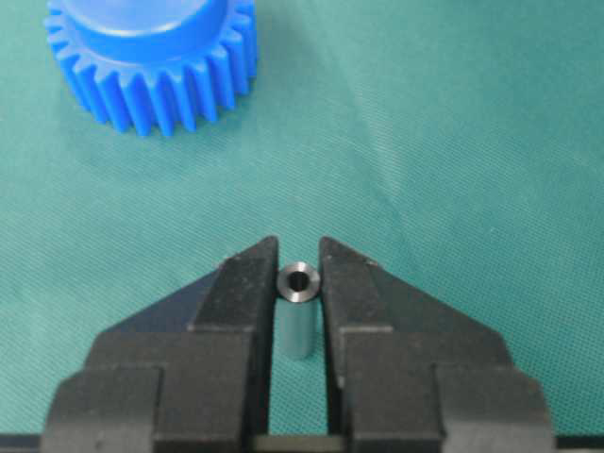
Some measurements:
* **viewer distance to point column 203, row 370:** 84 mm
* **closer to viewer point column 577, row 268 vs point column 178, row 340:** point column 178, row 340
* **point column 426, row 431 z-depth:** 79 mm
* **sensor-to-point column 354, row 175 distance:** 232 mm
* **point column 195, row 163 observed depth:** 235 mm
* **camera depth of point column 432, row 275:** 212 mm
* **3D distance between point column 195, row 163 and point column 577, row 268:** 143 mm
